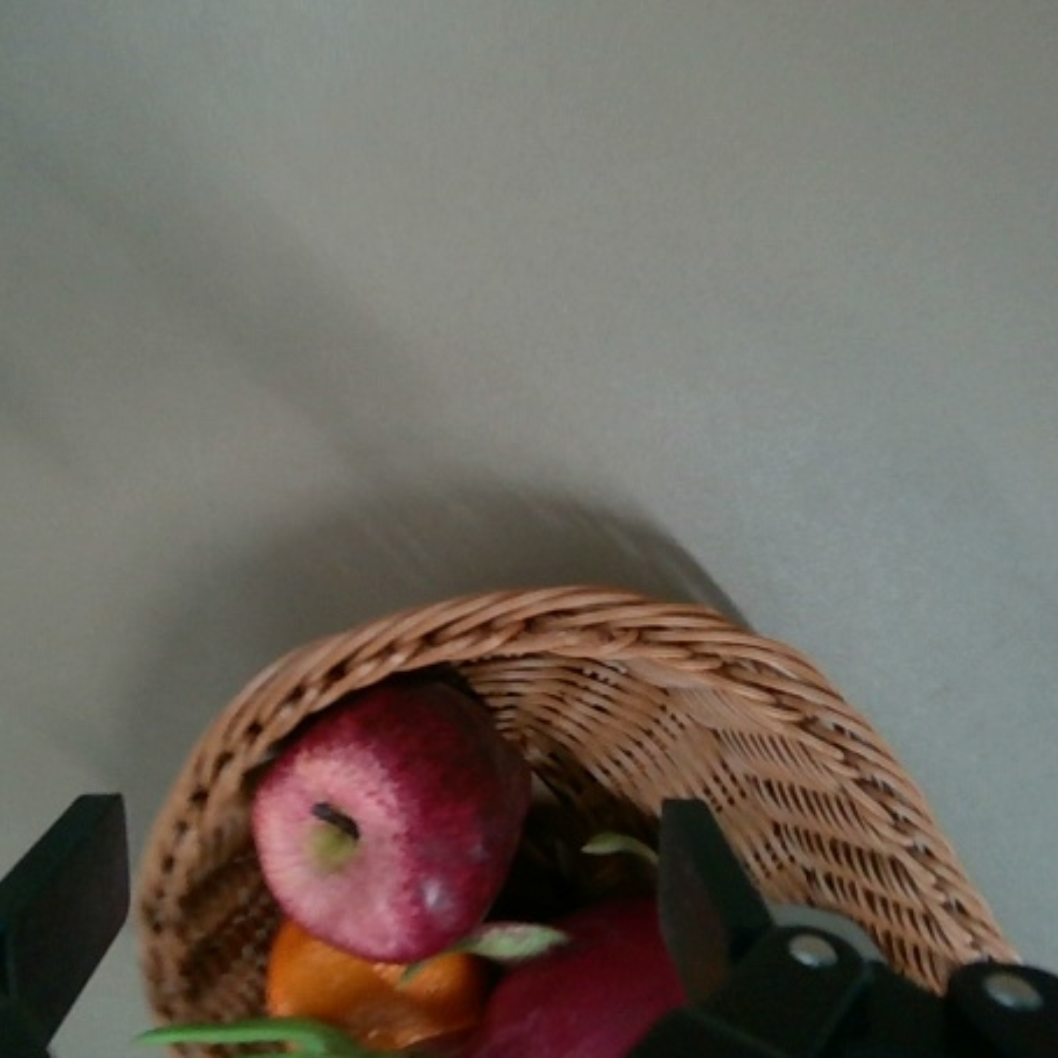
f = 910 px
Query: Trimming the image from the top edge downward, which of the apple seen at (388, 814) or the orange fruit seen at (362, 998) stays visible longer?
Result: the orange fruit
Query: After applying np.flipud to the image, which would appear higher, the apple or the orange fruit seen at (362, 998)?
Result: the orange fruit
